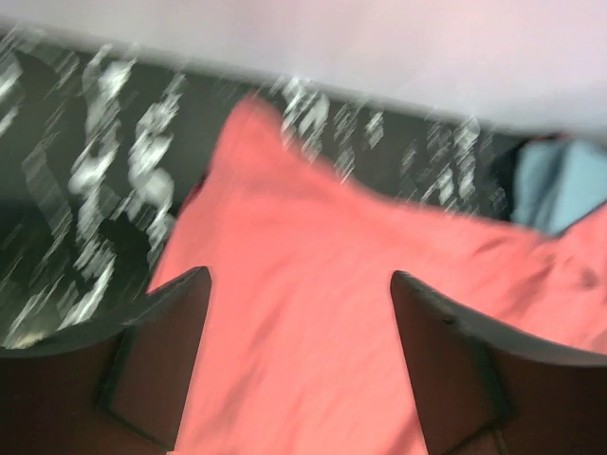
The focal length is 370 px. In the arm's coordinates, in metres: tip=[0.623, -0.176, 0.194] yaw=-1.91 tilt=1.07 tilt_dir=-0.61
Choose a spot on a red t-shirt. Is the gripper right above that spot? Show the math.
Red t-shirt: pixel (300, 372)
Spot straight below the gripper: (209, 279)
Offset right in the picture ≈ 0.083 m
Offset up in the picture ≈ -0.080 m
Picture right, in the arm's axes = (cos(yaw), sin(yaw)) = (cos(-1.91), sin(-1.91)) = (-0.333, -0.943)
Picture up, in the arm's axes = (-sin(yaw), cos(yaw)) = (0.943, -0.333)
Move = offset right × picture right + offset up × picture up = 0.083 × (-0.333, -0.943) + (-0.080) × (0.943, -0.333) = (-0.103, -0.052) m
New position = tip + move = (0.623, -0.176) + (-0.103, -0.052) = (0.520, -0.228) m
Length of the move = √((-0.103)² + (-0.052)²) = 0.115 m
Lined up (within 0.02 m)? 0.115 ≥ 0.02, so no
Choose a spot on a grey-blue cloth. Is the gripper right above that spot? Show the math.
Grey-blue cloth: pixel (560, 174)
Spot straight below the gripper: (209, 279)
Offset right in the picture ≈ 0.393 m
Offset up in the picture ≈ 0.130 m
Picture right, in the arm's axes = (cos(yaw), sin(yaw)) = (cos(-1.91), sin(-1.91)) = (-0.333, -0.943)
Picture up, in the arm's axes = (-sin(yaw), cos(yaw)) = (0.943, -0.333)
Move = offset right × picture right + offset up × picture up = 0.393 × (-0.333, -0.943) + 0.130 × (0.943, -0.333) = (-0.008, -0.414) m
New position = tip + move = (0.623, -0.176) + (-0.008, -0.414) = (0.615, -0.590) m
Length of the move = √((-0.008)² + (-0.414)²) = 0.414 m
Lined up (within 0.02 m)? 0.414 ≥ 0.02, so no
